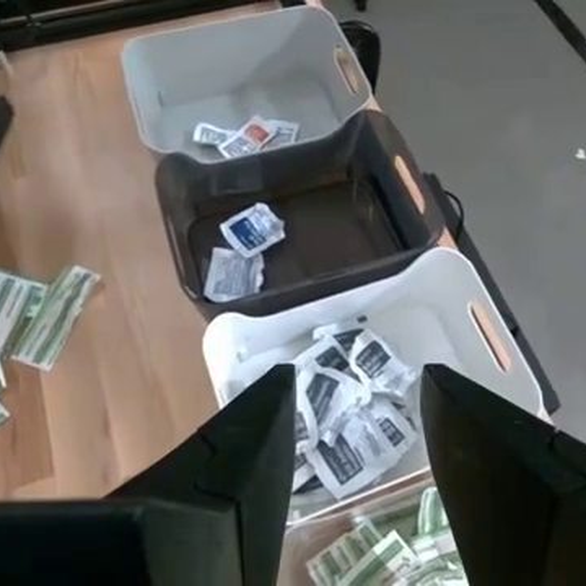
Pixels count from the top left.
[request] Suppose the robot spins its wrist half a turn around the camera's viewing axis. Would the thin white packet at pixel (253, 230) then appear right or left of the green-and-white bandage strip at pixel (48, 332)?
[reply] Left
[request] If the photo were flipped upside down, which of the thin white packet at pixel (253, 230) or the green-and-white bandage strip would end up nearer the bottom edge?
[reply] The thin white packet
[request] Is pulling the green-and-white bandage strip to the left in the photo a way to move it away from the thin white packet at pixel (253, 230)?
[reply] Yes
[request] Reading the image line by line, starting at the top like a page of text, which of the thin white packet at pixel (253, 230) or the green-and-white bandage strip comes earlier?
[reply] The thin white packet
